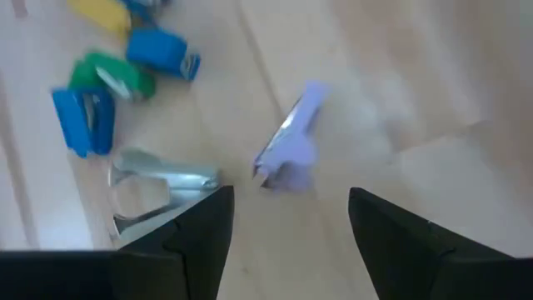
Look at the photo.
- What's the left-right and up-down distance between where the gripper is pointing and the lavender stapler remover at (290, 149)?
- left by 0.1 centimeters, then up by 1.9 centimeters
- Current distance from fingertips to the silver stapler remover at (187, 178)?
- 5.7 centimeters
